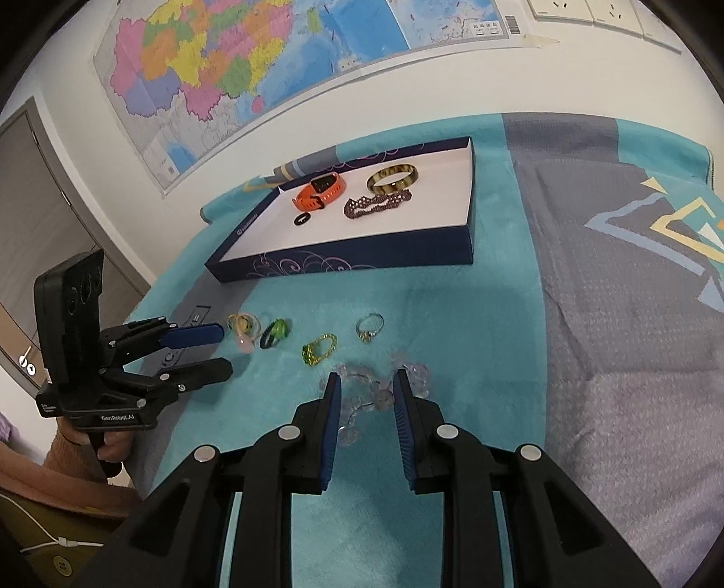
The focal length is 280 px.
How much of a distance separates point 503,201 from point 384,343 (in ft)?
0.53

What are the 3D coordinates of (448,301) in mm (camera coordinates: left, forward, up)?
(-51, 162, 6)

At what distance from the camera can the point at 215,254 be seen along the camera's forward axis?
30.7 cm

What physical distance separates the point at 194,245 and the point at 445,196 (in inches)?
20.74

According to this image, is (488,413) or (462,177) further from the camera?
(462,177)

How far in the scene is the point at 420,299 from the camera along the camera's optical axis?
172 millimetres

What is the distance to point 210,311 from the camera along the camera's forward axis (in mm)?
279

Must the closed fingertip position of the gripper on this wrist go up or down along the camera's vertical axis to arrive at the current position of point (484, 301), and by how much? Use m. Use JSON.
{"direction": "up", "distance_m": 0.043}

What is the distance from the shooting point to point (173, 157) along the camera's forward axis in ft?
1.66

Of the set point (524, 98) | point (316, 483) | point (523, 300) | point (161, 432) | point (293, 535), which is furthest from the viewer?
point (524, 98)

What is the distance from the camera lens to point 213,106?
37.3cm

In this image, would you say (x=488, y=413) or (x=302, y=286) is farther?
(x=302, y=286)

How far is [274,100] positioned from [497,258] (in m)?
0.44

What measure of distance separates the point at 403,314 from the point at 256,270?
0.17 metres

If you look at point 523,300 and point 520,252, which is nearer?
point 523,300

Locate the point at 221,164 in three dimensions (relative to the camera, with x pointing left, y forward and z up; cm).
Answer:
(31.6, 49.0, 32.5)

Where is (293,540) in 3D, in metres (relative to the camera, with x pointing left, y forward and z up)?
(0.035, 0.099, -0.113)

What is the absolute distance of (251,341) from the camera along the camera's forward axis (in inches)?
8.31

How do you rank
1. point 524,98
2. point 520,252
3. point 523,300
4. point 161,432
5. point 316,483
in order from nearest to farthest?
point 316,483
point 523,300
point 520,252
point 161,432
point 524,98

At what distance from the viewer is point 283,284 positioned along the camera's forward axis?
249 mm

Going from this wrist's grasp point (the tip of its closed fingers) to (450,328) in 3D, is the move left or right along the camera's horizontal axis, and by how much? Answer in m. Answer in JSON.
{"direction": "right", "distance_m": 0.047}

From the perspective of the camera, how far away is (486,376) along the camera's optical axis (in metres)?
0.12

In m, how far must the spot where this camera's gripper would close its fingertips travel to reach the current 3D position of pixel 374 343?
0.04

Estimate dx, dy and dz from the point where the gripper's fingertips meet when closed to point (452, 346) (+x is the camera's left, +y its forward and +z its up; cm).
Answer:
(-4.6, 1.2, 1.8)

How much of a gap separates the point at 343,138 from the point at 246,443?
1.403 ft

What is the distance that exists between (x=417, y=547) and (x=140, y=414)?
0.522 feet

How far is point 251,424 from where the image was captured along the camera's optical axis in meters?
0.16
